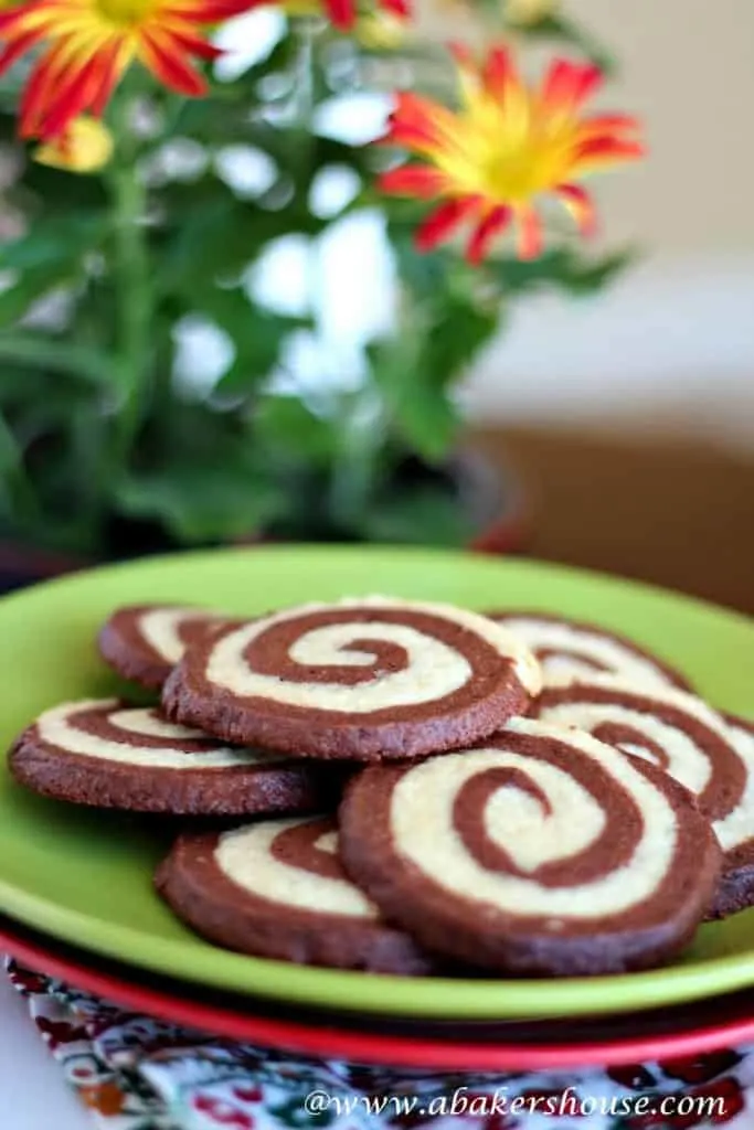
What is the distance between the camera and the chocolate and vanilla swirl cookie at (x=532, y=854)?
about 0.428 meters
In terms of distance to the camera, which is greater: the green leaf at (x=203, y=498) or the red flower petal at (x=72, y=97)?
the green leaf
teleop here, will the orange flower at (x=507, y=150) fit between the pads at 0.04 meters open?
no
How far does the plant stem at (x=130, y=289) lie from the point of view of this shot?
about 0.588 meters
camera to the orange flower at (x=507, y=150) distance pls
about 0.558 meters
